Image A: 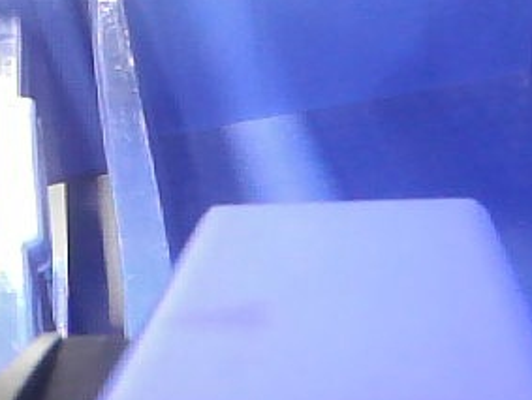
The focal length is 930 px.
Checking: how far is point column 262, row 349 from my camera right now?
8.5 centimeters
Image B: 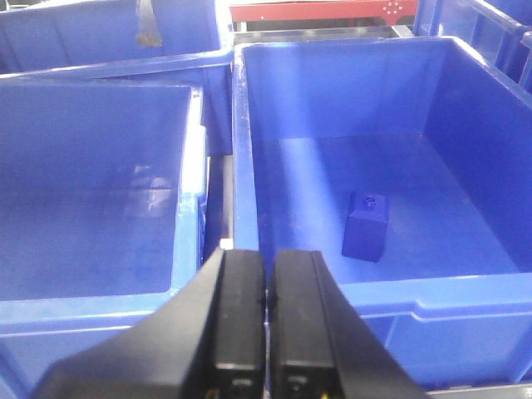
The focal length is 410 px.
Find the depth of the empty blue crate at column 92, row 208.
57.8 centimeters
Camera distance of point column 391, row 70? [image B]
65.6 centimeters
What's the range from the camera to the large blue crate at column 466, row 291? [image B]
27.6 centimeters
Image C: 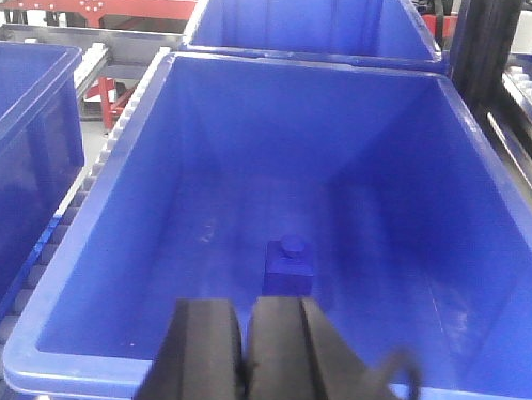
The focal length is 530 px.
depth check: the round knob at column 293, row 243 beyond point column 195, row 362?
yep
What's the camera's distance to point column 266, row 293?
51.9 centimeters
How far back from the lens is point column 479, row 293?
47.3 centimeters
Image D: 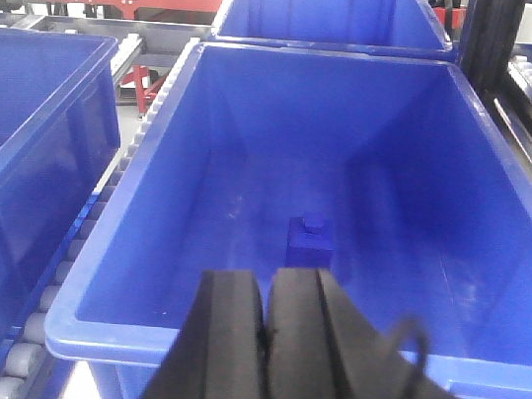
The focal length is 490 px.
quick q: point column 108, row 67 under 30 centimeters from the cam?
nope
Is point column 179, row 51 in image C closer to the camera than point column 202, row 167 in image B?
nope
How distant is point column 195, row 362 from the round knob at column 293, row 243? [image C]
41.3 centimeters
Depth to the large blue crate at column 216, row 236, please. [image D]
59.3 centimeters
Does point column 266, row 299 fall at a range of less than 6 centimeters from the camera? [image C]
nope
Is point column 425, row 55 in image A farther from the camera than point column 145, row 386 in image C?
yep
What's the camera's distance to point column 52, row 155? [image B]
56.8 centimeters
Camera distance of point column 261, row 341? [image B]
8.5 centimeters
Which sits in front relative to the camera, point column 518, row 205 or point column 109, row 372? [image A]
point column 109, row 372
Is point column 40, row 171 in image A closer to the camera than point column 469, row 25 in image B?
yep
